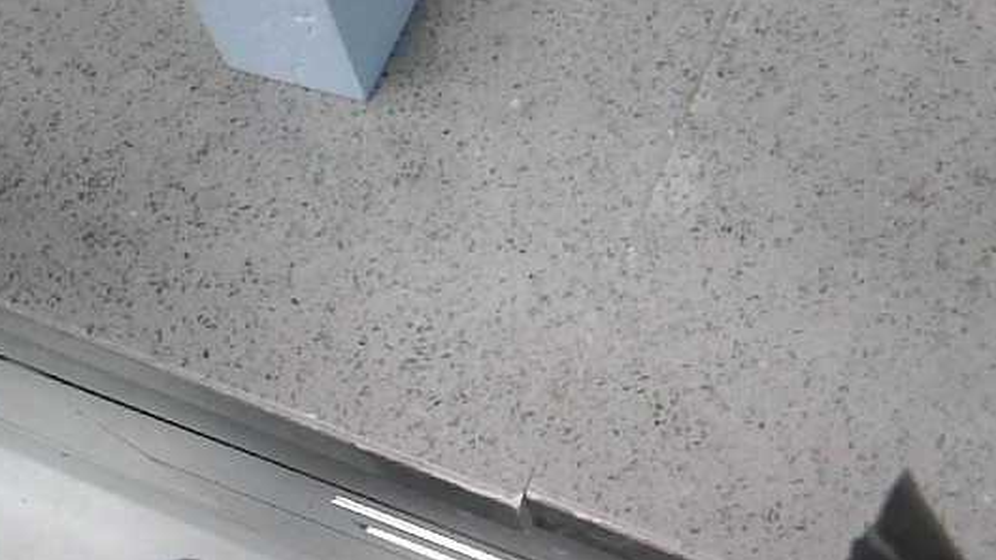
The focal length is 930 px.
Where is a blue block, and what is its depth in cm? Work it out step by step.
Location: (297, 10)
Opposite edges: (202, 17), (406, 17)
Size in pixels = 406 - 202 = 204 px
Physical size ≈ 7.5 cm
Distance from the camera = focal length × physical size / size in pixels = 930 × 7.5 / 204 = 34.2 cm
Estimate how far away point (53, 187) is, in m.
0.354
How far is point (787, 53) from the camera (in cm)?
34.6
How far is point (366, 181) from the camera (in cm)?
34.2
